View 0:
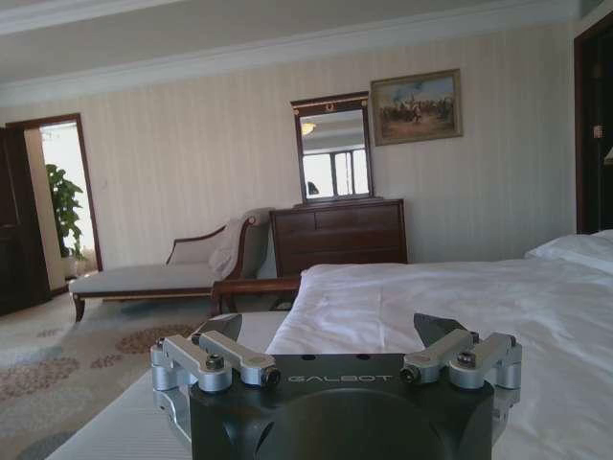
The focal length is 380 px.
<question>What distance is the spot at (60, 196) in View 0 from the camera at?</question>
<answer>Depth: 5.15 m.</answer>
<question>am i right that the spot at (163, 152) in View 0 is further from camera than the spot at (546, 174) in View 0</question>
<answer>Yes</answer>
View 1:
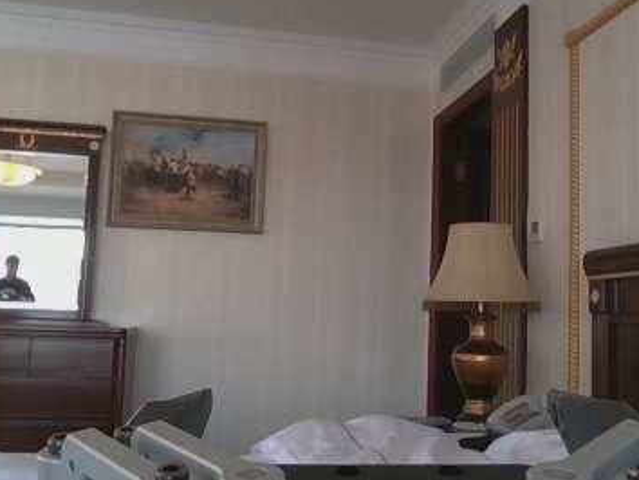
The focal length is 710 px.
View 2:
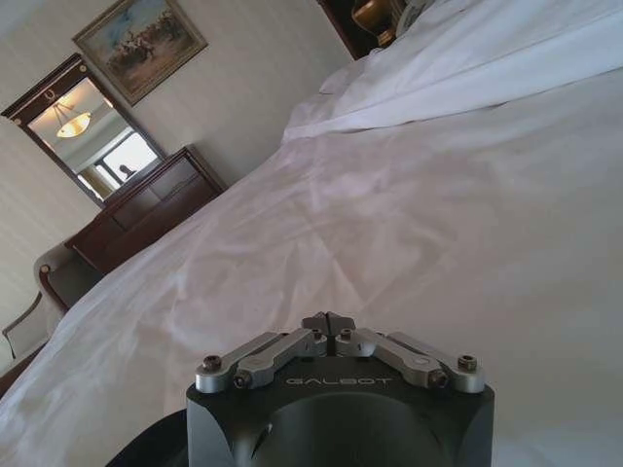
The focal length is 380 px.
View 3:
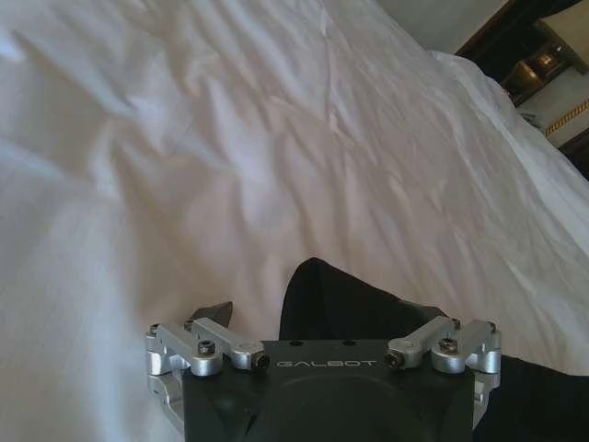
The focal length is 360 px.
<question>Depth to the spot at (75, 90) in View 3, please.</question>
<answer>The camera is 0.22 m from the spot at (75, 90) in View 3.</answer>
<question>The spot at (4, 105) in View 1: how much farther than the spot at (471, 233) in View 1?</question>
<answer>Approximately 1.09 m.</answer>
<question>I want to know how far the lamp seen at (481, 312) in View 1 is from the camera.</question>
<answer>Around 2.58 m.</answer>
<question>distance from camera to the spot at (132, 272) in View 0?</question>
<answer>Roughly 3.62 m from the viewpoint.</answer>
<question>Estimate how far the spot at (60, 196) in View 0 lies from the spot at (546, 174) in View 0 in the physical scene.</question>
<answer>My estimate is 5.84 m.</answer>
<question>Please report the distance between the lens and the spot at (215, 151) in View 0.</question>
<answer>Maybe 3.86 m.</answer>
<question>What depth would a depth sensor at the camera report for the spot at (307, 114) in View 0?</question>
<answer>That's 3.64 m.</answer>
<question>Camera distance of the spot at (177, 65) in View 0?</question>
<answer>That's 3.80 m.</answer>
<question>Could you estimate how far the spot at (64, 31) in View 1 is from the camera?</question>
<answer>Looks like 3.72 m.</answer>
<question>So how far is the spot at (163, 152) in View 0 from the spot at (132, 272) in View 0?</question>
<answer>roughly 1.28 m</answer>
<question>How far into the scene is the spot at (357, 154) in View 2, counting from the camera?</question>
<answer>Depth: 0.62 m.</answer>
